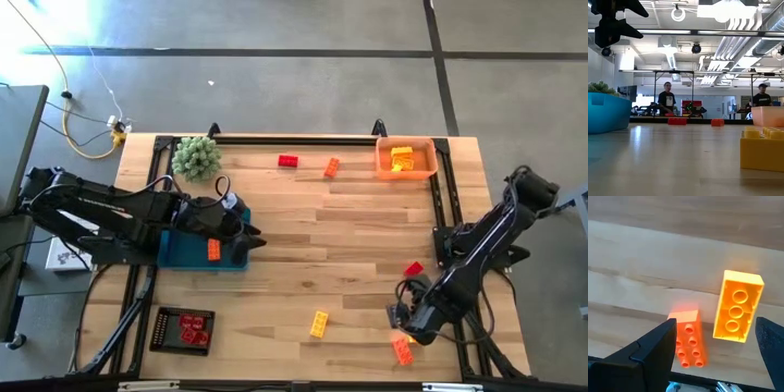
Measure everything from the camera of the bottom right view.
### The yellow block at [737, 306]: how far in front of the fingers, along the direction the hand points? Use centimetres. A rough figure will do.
4 centimetres

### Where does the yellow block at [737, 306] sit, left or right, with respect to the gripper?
Right

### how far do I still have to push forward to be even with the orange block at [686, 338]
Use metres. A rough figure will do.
0.06 metres

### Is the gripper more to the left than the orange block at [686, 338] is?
Nope

